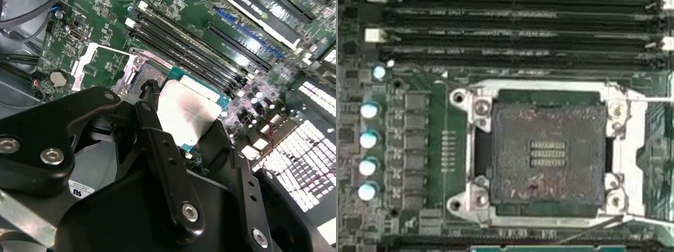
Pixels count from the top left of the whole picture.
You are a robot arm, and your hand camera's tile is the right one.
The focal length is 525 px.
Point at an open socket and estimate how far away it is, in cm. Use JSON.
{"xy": [549, 153], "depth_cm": 27.1}
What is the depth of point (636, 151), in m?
0.267
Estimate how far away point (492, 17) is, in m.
0.273
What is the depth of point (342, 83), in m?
0.272
